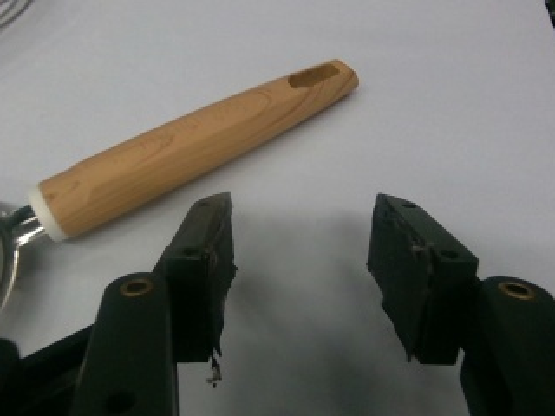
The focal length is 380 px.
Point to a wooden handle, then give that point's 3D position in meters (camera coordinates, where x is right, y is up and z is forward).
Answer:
[193,148], at (-0.029, 0.021, 0.129)

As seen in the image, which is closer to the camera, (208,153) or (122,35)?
(208,153)

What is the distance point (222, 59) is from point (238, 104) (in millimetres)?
49

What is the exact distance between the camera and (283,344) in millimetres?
111

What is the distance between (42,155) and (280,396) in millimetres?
124

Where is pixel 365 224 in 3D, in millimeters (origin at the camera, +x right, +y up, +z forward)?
(30, -6, 132)

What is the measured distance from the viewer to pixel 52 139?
0.148 meters

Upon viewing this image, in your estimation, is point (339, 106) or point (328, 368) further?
point (339, 106)

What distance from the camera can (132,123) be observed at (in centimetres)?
15.3

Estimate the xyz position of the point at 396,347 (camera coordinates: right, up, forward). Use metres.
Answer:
(0.034, -0.041, 0.111)

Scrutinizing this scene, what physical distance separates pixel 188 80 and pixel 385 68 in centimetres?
8.9

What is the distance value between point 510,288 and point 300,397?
0.203 ft

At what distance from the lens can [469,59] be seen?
175 millimetres

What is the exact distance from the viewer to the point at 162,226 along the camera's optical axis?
130mm

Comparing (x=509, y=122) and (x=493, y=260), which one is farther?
(x=509, y=122)

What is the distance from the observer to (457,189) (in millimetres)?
139

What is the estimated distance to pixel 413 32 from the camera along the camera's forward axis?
0.186m

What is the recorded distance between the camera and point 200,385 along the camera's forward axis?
105mm
